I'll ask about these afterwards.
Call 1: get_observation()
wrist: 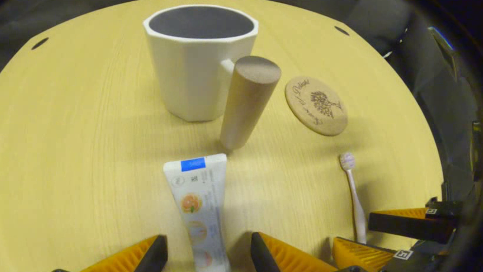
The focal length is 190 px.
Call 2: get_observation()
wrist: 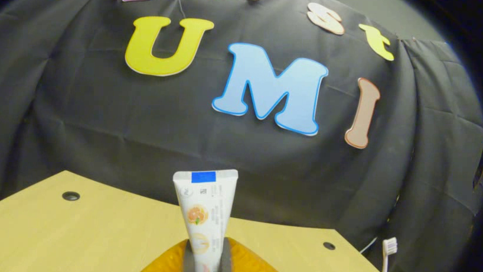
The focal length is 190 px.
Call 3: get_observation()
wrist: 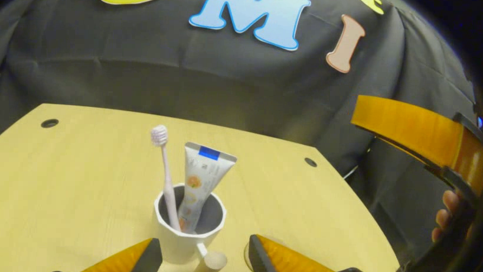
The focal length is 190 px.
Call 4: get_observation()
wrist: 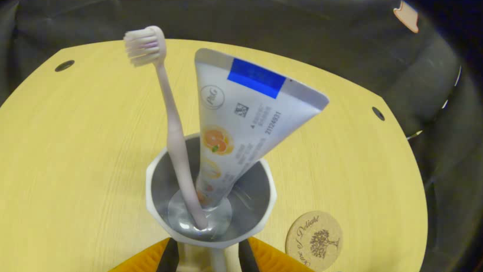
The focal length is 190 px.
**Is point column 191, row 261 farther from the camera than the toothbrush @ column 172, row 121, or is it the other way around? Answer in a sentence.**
Of point column 191, row 261 and the toothbrush @ column 172, row 121, the more remote from the camera is point column 191, row 261.

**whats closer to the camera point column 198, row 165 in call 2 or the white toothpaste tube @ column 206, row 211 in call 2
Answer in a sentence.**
Between point column 198, row 165 in call 2 and the white toothpaste tube @ column 206, row 211 in call 2, the one closer to the camera is the white toothpaste tube @ column 206, row 211 in call 2.

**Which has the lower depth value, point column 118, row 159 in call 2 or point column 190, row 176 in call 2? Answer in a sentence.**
Of the two, point column 118, row 159 in call 2 and point column 190, row 176 in call 2, the one nearest the camera is point column 190, row 176 in call 2.

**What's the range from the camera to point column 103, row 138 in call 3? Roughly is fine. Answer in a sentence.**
Point column 103, row 138 in call 3 lies at roughly 40 centimeters from the camera.

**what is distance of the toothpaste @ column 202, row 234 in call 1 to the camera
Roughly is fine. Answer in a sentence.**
The toothpaste @ column 202, row 234 in call 1 lies at roughly 14 centimeters from the camera.

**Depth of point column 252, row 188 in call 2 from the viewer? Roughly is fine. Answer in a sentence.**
The distance between the camera and point column 252, row 188 in call 2 comes out to 66 centimeters.

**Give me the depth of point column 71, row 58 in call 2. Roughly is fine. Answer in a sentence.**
Looking through the camera, point column 71, row 58 in call 2 is about 48 centimeters away.

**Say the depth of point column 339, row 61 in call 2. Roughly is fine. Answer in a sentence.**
Along the camera's viewing axis, point column 339, row 61 in call 2 is 70 centimeters out.

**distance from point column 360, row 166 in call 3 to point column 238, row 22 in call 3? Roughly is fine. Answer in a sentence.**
Between point column 360, row 166 in call 3 and point column 238, row 22 in call 3, the distance is 93 centimeters.

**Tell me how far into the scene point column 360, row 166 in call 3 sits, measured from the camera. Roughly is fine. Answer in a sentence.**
Along the camera's viewing axis, point column 360, row 166 in call 3 is 86 centimeters out.

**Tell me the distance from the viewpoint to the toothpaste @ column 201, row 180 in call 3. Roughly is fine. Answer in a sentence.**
Measured from the camera, the toothpaste @ column 201, row 180 in call 3 is 19 centimeters away.

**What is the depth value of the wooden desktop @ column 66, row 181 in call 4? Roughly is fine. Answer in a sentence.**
The wooden desktop @ column 66, row 181 in call 4 appears at a camera distance of 16 centimeters.

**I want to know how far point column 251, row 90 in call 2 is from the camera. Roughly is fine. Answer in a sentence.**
By my estimate, point column 251, row 90 in call 2 is 64 centimeters from the camera.

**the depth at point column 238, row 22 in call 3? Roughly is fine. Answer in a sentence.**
The distance between the camera and point column 238, row 22 in call 3 comes out to 53 centimeters.

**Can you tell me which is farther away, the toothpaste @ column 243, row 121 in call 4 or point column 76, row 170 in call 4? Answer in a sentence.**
Of the toothpaste @ column 243, row 121 in call 4 and point column 76, row 170 in call 4, the camera is farther from point column 76, row 170 in call 4.

